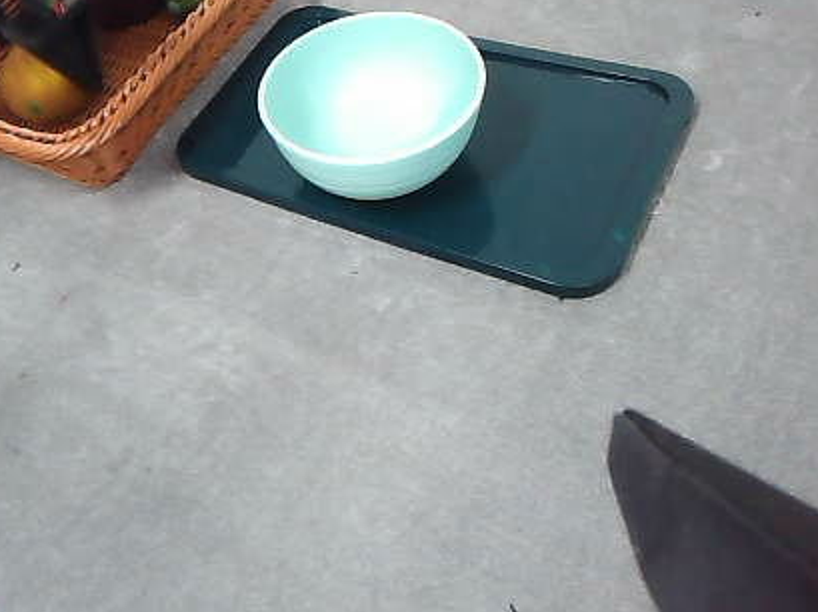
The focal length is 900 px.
The sideways correction needed to align the end effector with the bowl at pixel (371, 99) is 5.4cm to the right.
Depth-wise, along the approach, the bowl lies in front of the fingers by 40.9cm.
